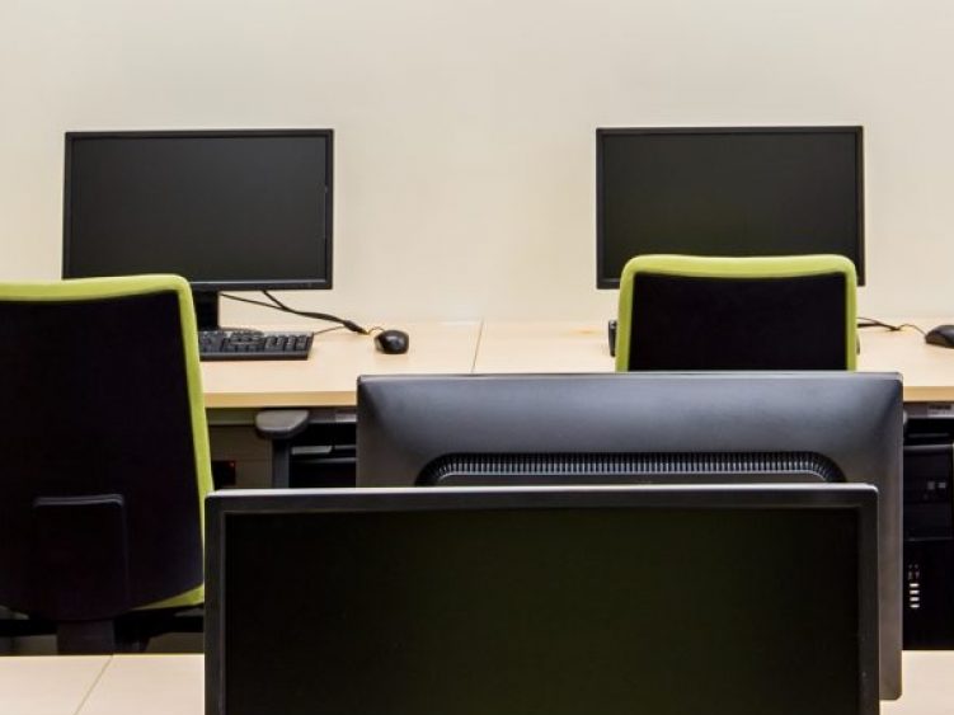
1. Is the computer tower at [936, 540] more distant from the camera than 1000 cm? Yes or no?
no
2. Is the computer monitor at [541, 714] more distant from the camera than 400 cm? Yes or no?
no
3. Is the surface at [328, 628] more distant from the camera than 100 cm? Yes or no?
yes
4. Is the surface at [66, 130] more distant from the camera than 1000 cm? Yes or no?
no
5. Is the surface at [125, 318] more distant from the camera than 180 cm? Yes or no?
yes
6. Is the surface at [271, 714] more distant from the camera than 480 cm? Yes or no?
no
